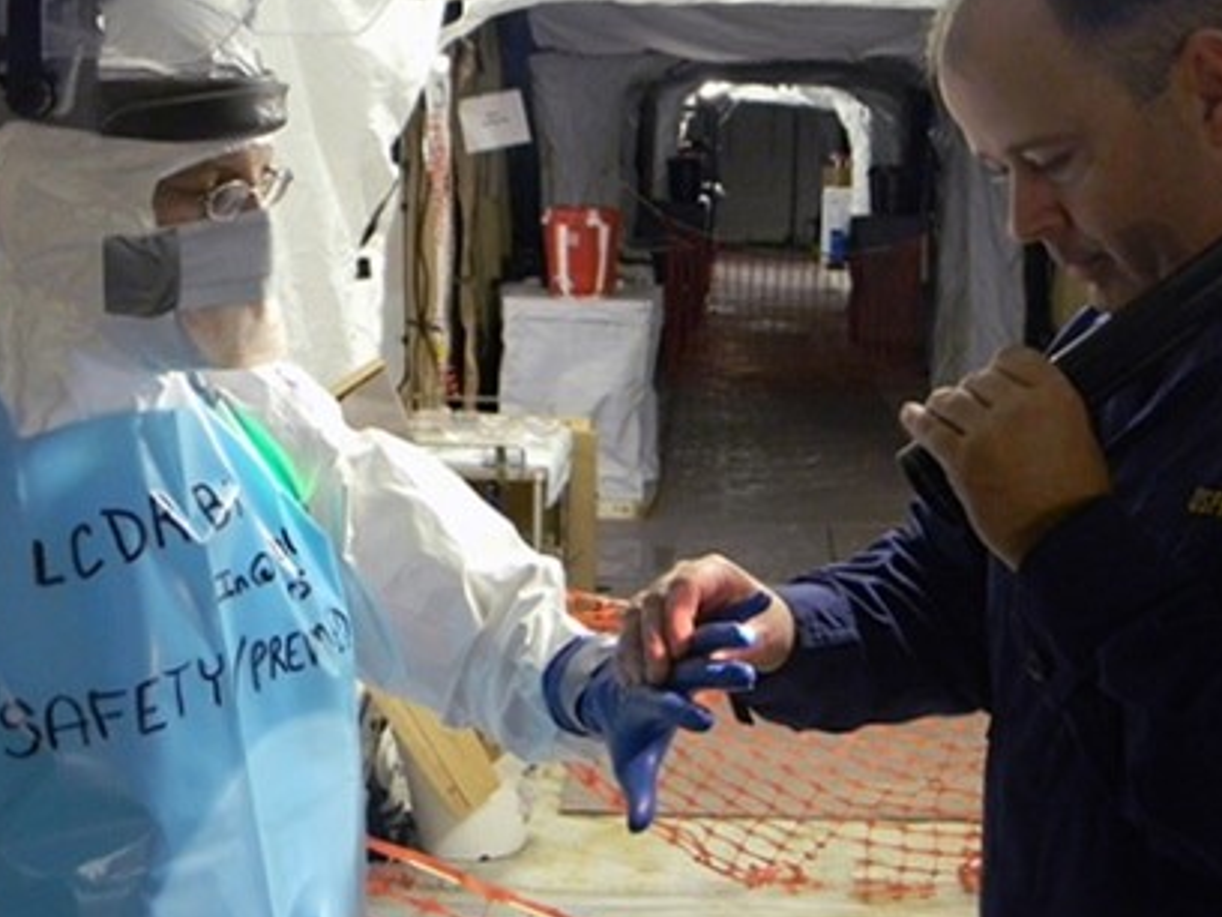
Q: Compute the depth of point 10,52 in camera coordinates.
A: About 1.58 metres
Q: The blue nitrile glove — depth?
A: About 1.84 metres
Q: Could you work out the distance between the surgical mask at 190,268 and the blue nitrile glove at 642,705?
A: About 0.51 metres
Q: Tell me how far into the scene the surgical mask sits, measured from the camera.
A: About 1.59 metres
